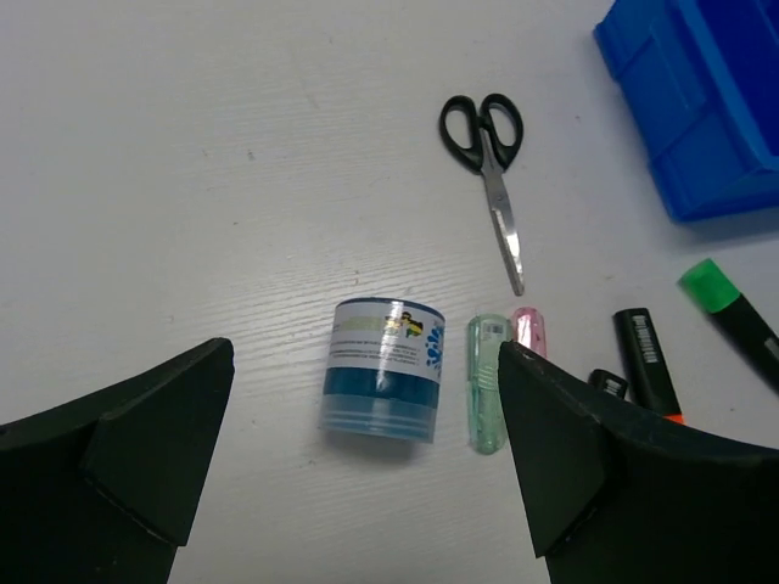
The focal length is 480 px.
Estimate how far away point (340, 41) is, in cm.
36.7
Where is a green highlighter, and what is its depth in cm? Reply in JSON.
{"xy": [488, 329], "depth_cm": 30.5}
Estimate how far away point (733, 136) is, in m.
0.295
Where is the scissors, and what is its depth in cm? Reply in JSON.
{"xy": [488, 157], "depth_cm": 34.7}
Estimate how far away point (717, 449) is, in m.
0.066
